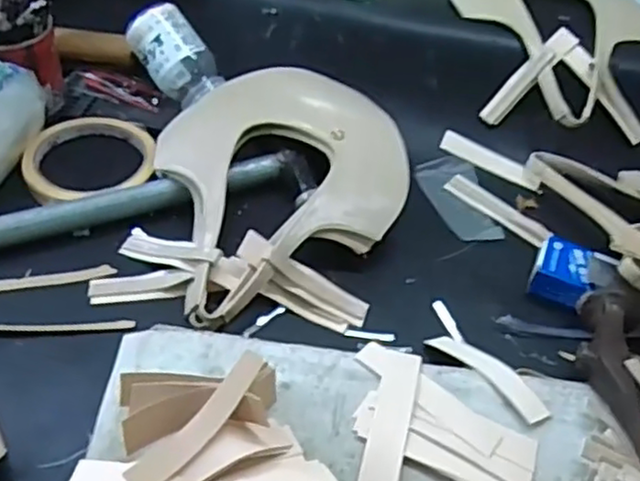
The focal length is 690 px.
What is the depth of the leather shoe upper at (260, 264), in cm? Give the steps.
Opposite edges: (88, 294), (395, 123)
True span ≈ 24.6 cm
Apparent span = sqrt((395 - 88)^2 + (294 - 123)^2) = 351 px
Distance from the camera = focal length * true span / apparent span = 690 * 24.6 / 351 = 48.4 cm
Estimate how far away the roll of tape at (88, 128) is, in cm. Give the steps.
Opposite edges: (21, 172), (155, 141)
True span ≈ 10.2 cm
Apparent span = sqrt((155 - 21)^2 + (172 - 141)^2) = 138 px
Distance from the camera = focal length * true span / apparent span = 690 * 10.2 / 138 = 51.0 cm
